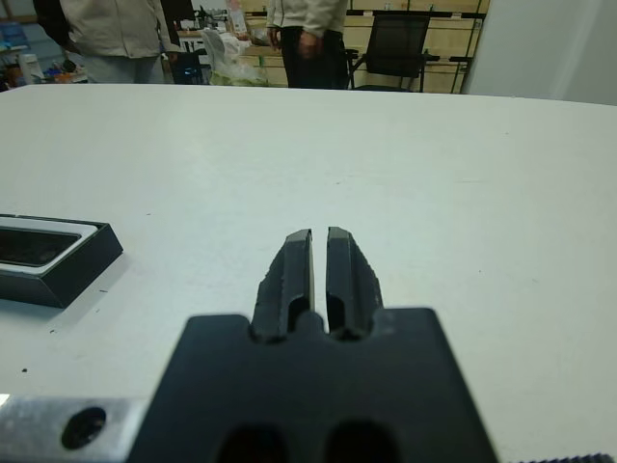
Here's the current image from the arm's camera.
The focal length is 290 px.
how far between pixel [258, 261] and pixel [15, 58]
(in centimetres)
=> 323.2 cm
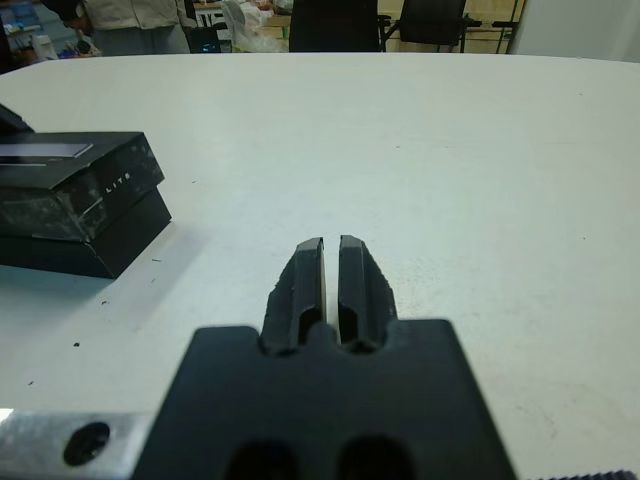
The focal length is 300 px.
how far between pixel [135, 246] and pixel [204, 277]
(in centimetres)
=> 4.2 cm
